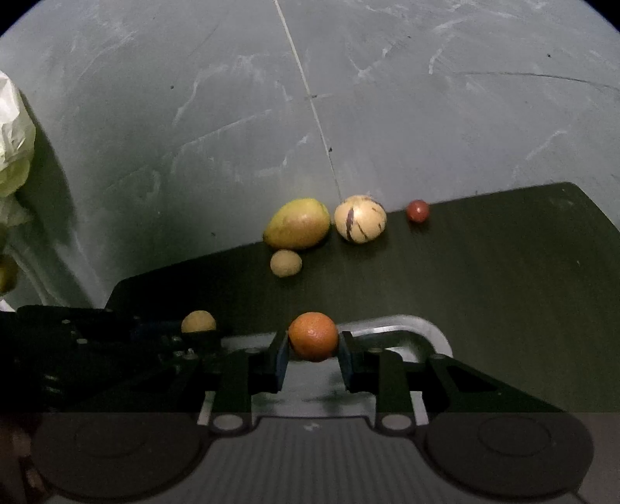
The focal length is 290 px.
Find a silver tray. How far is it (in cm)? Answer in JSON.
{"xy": [420, 327], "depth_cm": 17.9}
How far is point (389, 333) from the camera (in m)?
0.187
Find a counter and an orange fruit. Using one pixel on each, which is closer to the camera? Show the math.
Counter: pixel (484, 278), depth ≈ 20.5 cm
Orange fruit: pixel (312, 341), depth ≈ 12.9 cm
Compare the depths: 12.9 < 20.5
Closer to the camera: orange fruit
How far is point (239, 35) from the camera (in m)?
0.178
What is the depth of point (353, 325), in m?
0.197
